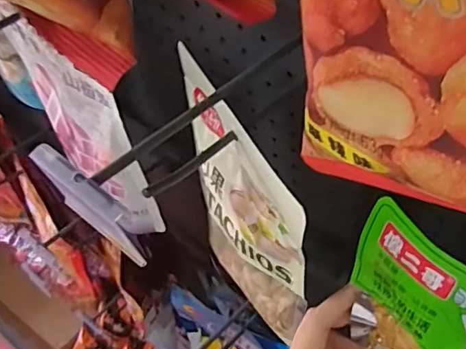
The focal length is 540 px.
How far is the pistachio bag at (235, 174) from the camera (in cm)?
37.3
